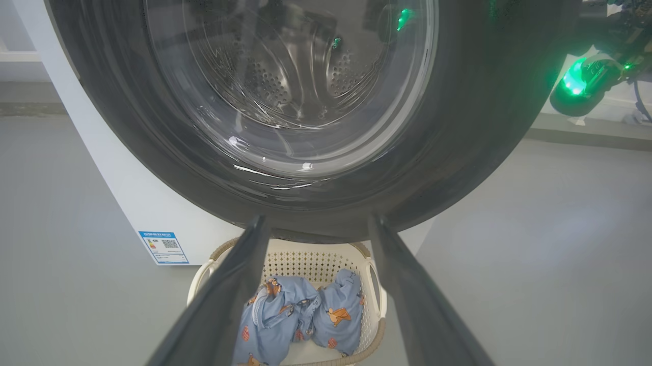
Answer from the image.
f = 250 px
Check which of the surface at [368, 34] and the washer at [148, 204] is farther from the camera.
The washer at [148, 204]
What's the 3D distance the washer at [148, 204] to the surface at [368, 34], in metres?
0.426 m
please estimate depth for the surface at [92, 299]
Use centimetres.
46.5 cm
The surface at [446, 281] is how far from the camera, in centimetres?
56.2 cm
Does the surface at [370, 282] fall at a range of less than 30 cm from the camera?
No
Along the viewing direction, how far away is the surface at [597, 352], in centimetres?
45.0 cm
